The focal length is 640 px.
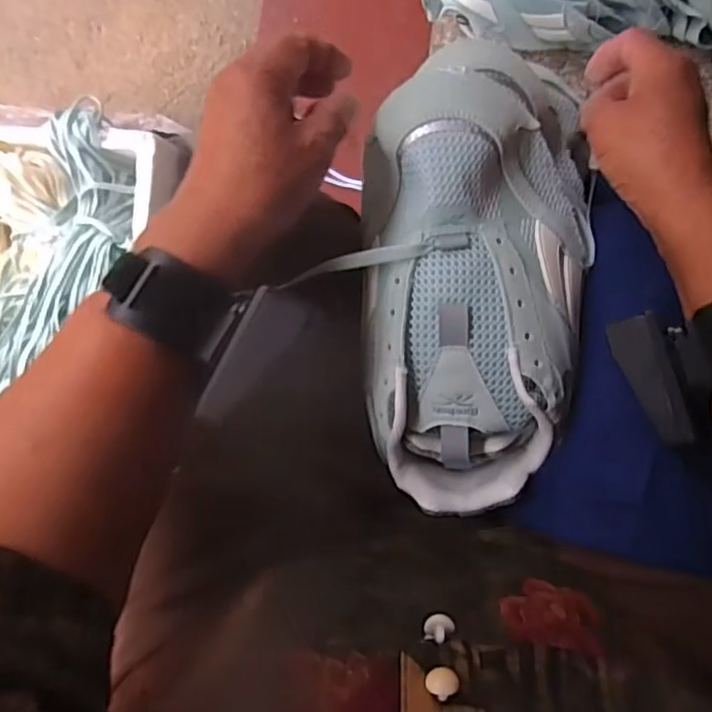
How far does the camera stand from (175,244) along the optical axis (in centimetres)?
29.5

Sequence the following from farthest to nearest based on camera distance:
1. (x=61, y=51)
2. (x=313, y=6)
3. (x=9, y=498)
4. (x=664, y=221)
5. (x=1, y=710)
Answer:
(x=61, y=51) → (x=313, y=6) → (x=664, y=221) → (x=9, y=498) → (x=1, y=710)

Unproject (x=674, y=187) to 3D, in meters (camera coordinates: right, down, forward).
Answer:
(0.155, -0.082, 0.293)

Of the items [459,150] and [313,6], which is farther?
[313,6]

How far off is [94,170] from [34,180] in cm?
5.8

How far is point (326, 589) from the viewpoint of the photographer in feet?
1.05

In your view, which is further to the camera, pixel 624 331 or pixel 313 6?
pixel 313 6

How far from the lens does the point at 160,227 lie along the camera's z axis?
0.30 m

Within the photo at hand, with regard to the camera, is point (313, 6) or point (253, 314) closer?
point (253, 314)

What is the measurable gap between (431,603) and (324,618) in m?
0.05

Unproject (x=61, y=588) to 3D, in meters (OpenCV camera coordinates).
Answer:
(-0.115, 0.091, 0.274)

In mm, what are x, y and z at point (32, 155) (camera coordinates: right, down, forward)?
(-336, -212, 694)

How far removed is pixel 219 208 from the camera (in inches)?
11.68

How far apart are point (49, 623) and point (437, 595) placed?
16.4cm

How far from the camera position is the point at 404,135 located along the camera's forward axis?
338 mm

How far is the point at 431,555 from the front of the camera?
339 mm

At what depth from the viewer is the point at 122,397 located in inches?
11.13

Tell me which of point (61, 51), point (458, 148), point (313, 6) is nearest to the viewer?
point (458, 148)

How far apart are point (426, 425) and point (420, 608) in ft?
0.31

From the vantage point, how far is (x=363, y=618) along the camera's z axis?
0.30 m

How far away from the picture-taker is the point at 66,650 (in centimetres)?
26.1

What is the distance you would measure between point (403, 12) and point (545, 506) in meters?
0.67

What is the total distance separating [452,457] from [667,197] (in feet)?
0.58
